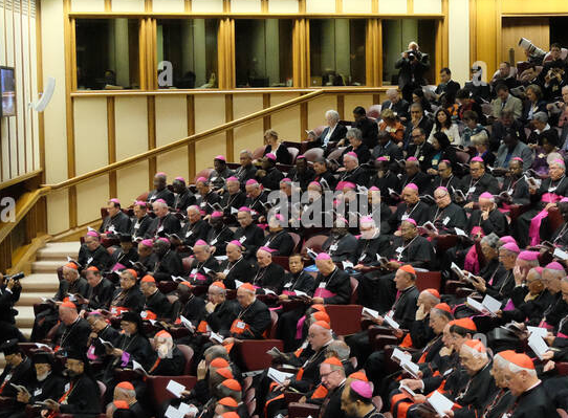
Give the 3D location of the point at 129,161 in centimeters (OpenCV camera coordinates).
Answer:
(-263, -80, 2085)

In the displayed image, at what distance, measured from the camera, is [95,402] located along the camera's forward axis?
10881 millimetres

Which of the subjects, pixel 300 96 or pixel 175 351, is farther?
pixel 300 96

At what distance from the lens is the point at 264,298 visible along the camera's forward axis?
38.2 feet

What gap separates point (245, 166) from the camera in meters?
16.8

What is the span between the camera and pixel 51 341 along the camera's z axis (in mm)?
13064

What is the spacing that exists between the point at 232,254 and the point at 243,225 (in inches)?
55.2

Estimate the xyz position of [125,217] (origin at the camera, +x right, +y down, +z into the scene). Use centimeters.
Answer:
(-218, 12, 1679)

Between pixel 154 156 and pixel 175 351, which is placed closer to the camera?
pixel 175 351

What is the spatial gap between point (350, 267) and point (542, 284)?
2.98m

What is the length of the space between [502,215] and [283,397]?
3824 millimetres

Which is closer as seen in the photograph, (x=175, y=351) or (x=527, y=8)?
(x=175, y=351)

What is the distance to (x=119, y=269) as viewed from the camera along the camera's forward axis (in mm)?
14053

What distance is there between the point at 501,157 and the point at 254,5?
27.8 ft

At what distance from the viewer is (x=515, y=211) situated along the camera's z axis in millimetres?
12174

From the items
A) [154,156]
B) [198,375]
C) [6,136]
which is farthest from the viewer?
[154,156]

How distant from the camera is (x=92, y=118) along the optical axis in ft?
68.4

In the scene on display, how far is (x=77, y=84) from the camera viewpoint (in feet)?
68.5

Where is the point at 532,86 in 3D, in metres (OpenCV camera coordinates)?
(3.32, -1.63, 16.12)

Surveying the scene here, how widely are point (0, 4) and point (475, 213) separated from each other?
339 inches

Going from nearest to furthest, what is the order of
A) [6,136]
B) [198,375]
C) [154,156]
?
1. [198,375]
2. [6,136]
3. [154,156]

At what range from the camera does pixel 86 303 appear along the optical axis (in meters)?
13.3

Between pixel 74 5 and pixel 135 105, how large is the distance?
193 centimetres
